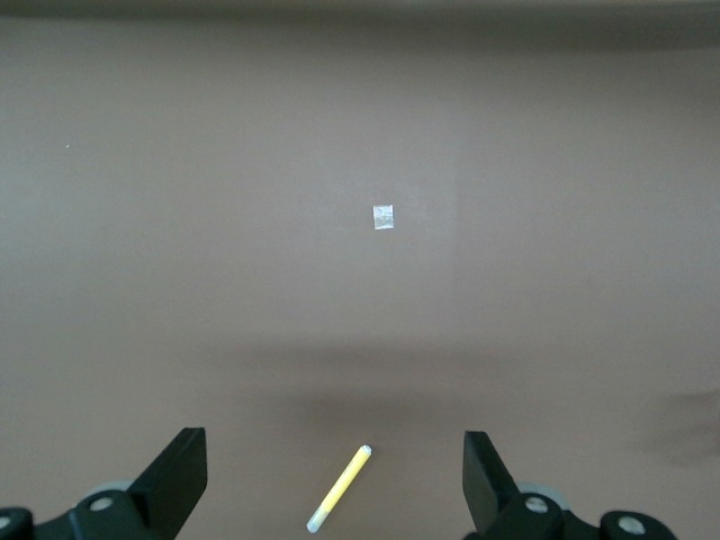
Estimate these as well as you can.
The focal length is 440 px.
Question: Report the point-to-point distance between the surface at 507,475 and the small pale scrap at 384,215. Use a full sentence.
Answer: The estimated distance from the small pale scrap at 384,215 to the surface at 507,475 is 45 centimetres.

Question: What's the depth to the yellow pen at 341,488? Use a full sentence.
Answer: From the lens, the yellow pen at 341,488 is about 55 centimetres away.

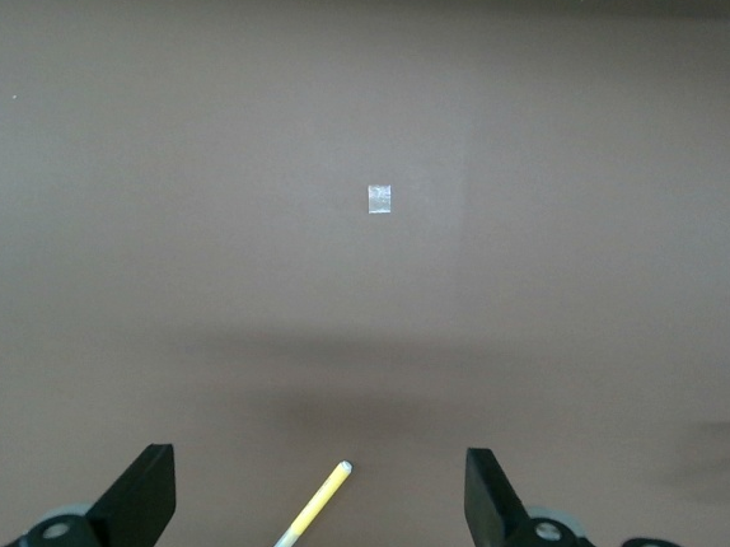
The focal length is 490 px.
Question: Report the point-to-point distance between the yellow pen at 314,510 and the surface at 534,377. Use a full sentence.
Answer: The estimated distance from the surface at 534,377 to the yellow pen at 314,510 is 28 centimetres.

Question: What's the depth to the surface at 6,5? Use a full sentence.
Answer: From the lens, the surface at 6,5 is about 53 centimetres away.

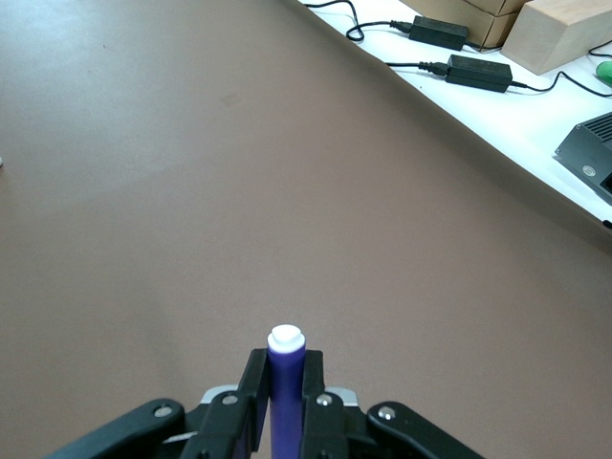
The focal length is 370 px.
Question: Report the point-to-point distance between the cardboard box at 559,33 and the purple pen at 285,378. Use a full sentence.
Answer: The estimated distance from the purple pen at 285,378 to the cardboard box at 559,33 is 75 centimetres.

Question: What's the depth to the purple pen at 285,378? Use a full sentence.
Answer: From the lens, the purple pen at 285,378 is about 15 centimetres away.

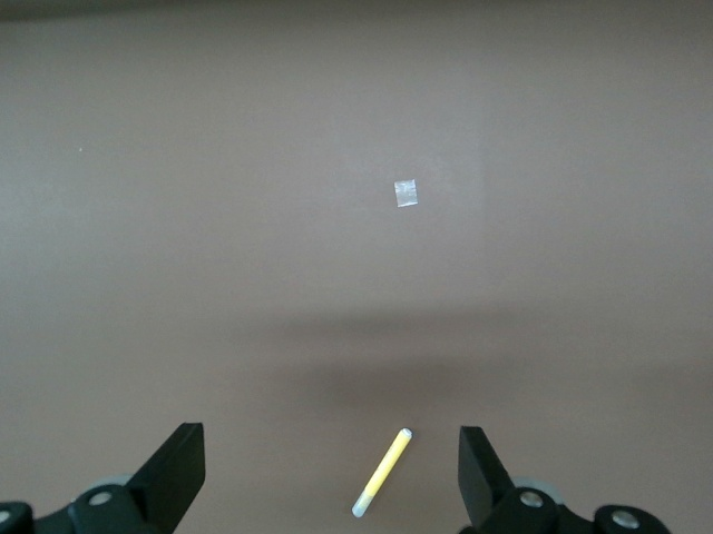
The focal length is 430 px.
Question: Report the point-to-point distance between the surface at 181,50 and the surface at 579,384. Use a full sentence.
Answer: The estimated distance from the surface at 579,384 to the surface at 181,50 is 63 centimetres.

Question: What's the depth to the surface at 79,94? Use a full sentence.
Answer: From the lens, the surface at 79,94 is about 54 centimetres away.

